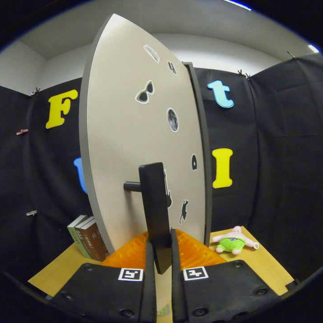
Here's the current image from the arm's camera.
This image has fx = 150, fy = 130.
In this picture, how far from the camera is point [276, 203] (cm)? 83.7
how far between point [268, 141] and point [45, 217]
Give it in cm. 193.6
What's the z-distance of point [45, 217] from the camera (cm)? 83.7
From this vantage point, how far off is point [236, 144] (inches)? 41.1
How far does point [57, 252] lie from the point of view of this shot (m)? 0.808
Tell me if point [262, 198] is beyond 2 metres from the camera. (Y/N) N.
